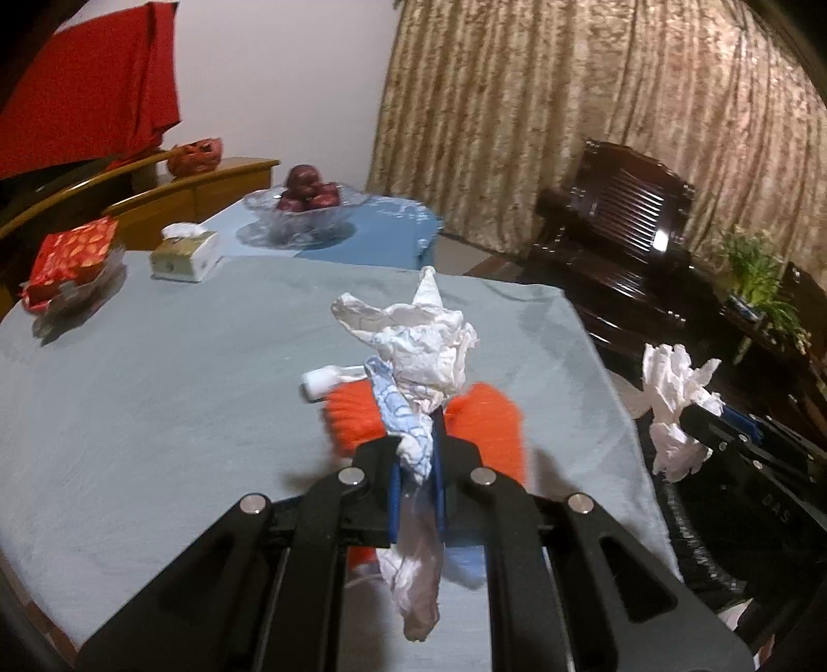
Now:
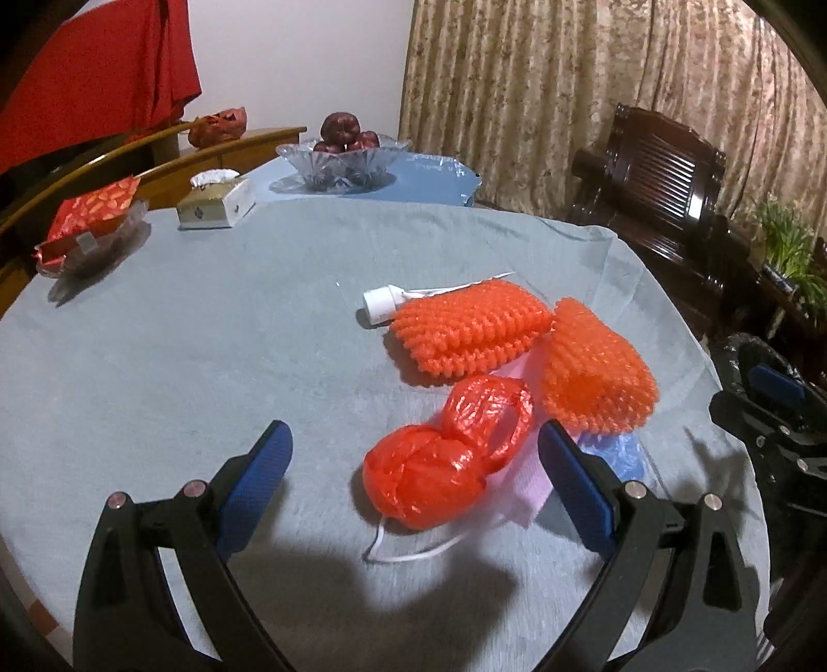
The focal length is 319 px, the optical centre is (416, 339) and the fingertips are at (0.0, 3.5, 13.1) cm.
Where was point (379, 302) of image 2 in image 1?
[316, 382]
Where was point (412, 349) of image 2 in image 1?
[338, 430]
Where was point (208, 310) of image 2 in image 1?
[176, 374]
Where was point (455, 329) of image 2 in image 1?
[371, 418]
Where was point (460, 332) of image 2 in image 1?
[375, 421]
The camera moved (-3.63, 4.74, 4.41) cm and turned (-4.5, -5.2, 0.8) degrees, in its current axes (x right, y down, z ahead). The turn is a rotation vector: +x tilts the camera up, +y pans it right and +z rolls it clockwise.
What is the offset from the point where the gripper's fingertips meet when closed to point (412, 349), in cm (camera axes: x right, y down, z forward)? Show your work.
Same point in image 1: (338, 430)
Lens distortion: too large to triangulate
Depth ≈ 20.6 cm
Right of the camera = (x - centre x) · depth / focal length = (412 - 416) · 20.6 / 319 = -0.3 cm
Down from the camera = (y - centre y) · depth / focal length = (349 - 339) · 20.6 / 319 = 0.6 cm
From the fingertips = (right, down, depth) - fingertips = (-0.3, 0.6, 20.6) - (0.0, 3.5, 13.1) = (-0.3, -2.9, 7.5) cm
Would closing now pinch that exact spot? no
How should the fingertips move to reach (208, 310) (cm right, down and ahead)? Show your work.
Same point in image 1: (176, 374)
Lens distortion: too large to triangulate
Depth ≈ 26.0 cm
Right of the camera ≈ -20.1 cm
Down from the camera ≈ -2.8 cm
From the fingertips = (right, down, depth) - fingertips = (-20.1, -2.8, 26.0) - (0.0, 3.5, 13.1) = (-20.1, -6.3, 12.9) cm
Would closing now pinch that exact spot? no
